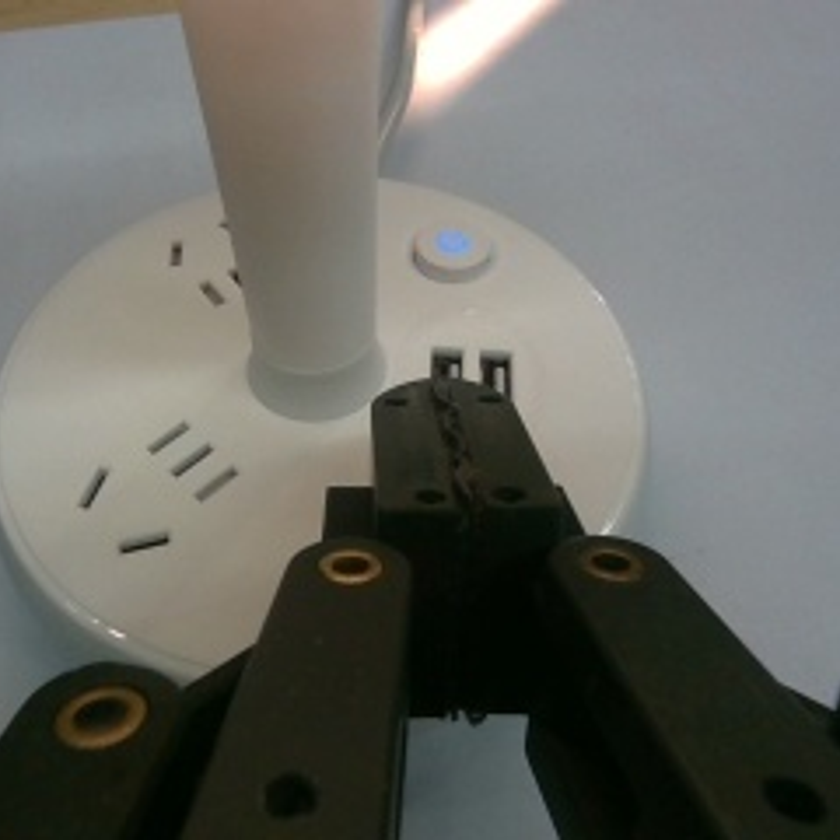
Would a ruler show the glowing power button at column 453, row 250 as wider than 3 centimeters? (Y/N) N.
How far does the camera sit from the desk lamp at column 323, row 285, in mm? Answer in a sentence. The z-distance from the camera to the desk lamp at column 323, row 285 is 109 millimeters.
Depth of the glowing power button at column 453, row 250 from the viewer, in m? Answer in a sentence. The distance from the camera to the glowing power button at column 453, row 250 is 0.152 meters.
